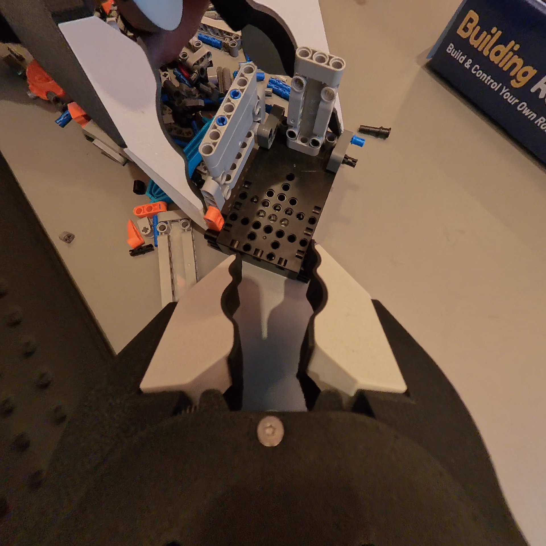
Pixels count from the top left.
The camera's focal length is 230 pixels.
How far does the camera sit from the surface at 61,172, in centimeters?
Around 18.4 centimeters.

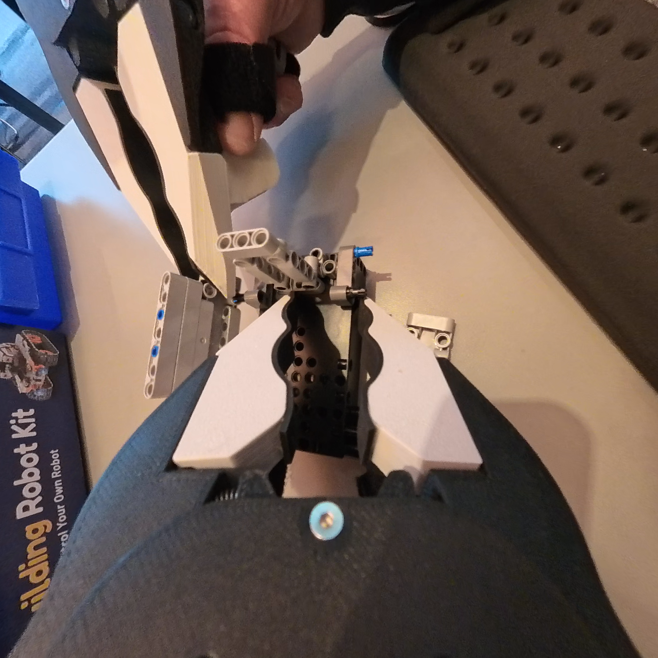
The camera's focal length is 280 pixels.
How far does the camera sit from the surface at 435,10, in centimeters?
Around 16.4 centimeters.

